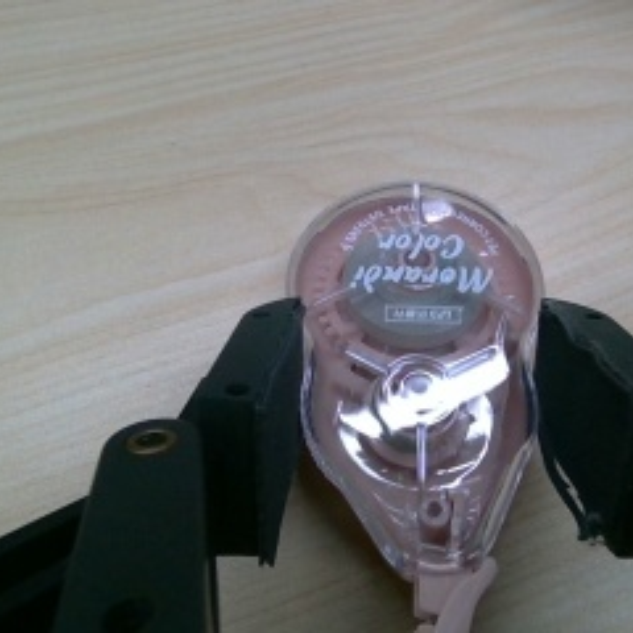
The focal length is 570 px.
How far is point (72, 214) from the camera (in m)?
0.139
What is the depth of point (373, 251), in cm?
10.2
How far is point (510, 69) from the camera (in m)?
0.172
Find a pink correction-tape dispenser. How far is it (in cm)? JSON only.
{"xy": [412, 280], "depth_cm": 9.9}
